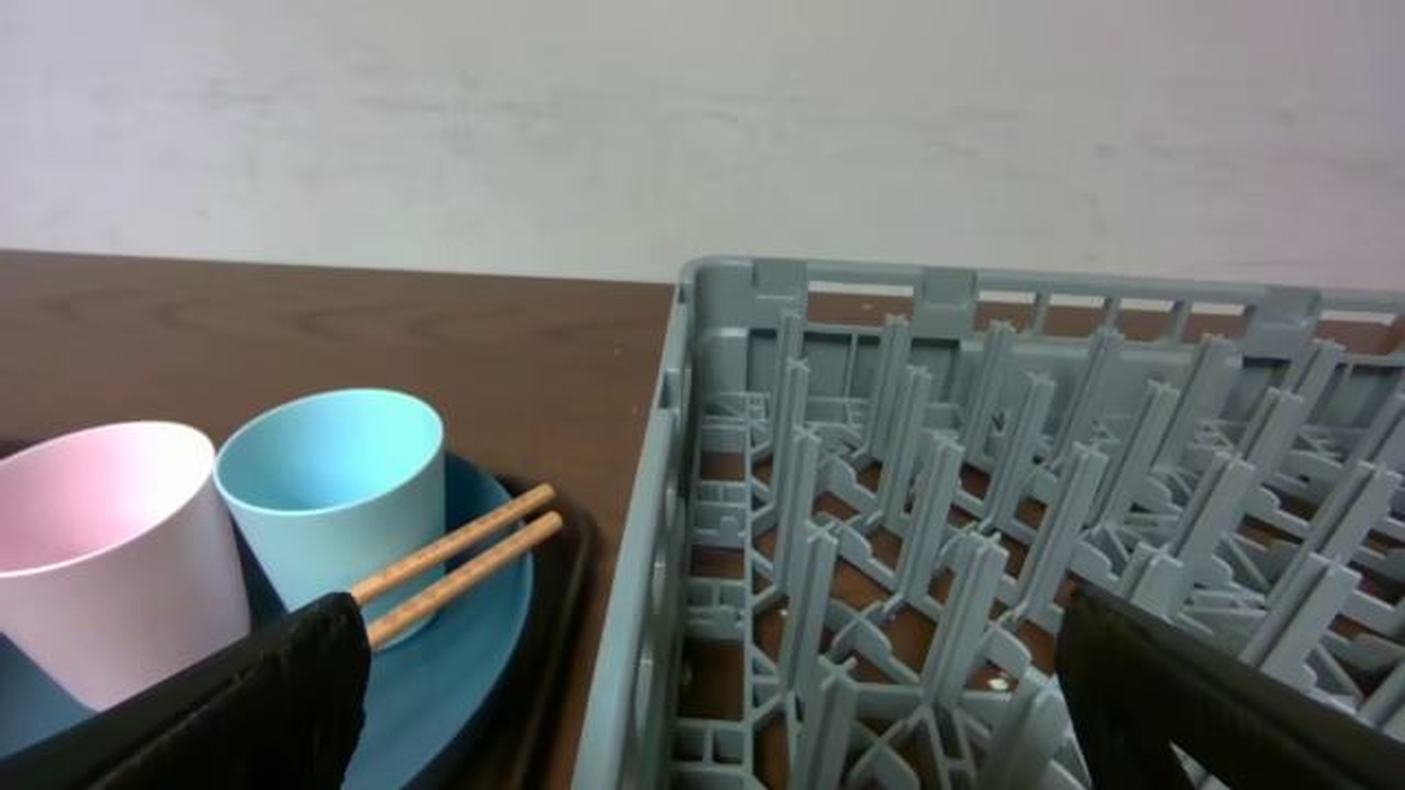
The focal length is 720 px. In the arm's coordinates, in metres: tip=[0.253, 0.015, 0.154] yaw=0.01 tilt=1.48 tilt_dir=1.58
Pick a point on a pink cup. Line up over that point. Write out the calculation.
Pink cup: pixel (124, 604)
Spot straight below the gripper: below the picture
Error right in the picture ≈ -0.175 m
Error up in the picture ≈ 0.090 m
Picture right, in the arm's axes = (cos(yaw), sin(yaw)) = (cos(0.01), sin(0.01)) = (1.000, 0.010)
Picture up, in the arm's axes = (-sin(yaw), cos(yaw)) = (-0.010, 1.000)
Move = error right × picture right + error up × picture up = -0.175 × (1.000, 0.010) + 0.090 × (-0.010, 1.000) = (-0.176, 0.088) m
Target = tip + move = (0.253, 0.015) + (-0.176, 0.088) = (0.077, 0.103) m
Distance to move = √((-0.176)² + 0.088²) = 0.197 m
Lined up already (within 0.02 m)? 0.197 ≥ 0.02, so no
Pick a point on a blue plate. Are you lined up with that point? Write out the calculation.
Blue plate: pixel (435, 672)
Spot straight below the gripper: below the picture
Error right in the picture ≈ -0.099 m
Error up in the picture ≈ 0.117 m
Picture right, in the arm's axes = (cos(yaw), sin(yaw)) = (cos(0.01), sin(0.01)) = (1.000, 0.010)
Picture up, in the arm's axes = (-sin(yaw), cos(yaw)) = (-0.010, 1.000)
Move = error right × picture right + error up × picture up = -0.099 × (1.000, 0.010) + 0.117 × (-0.010, 1.000) = (-0.100, 0.116) m
Target = tip + move = (0.253, 0.015) + (-0.100, 0.116) = (0.153, 0.131) m
Distance to move = √((-0.100)² + 0.116²) = 0.153 m
Lined up (within 0.02 m)? 0.153 ≥ 0.02, so no
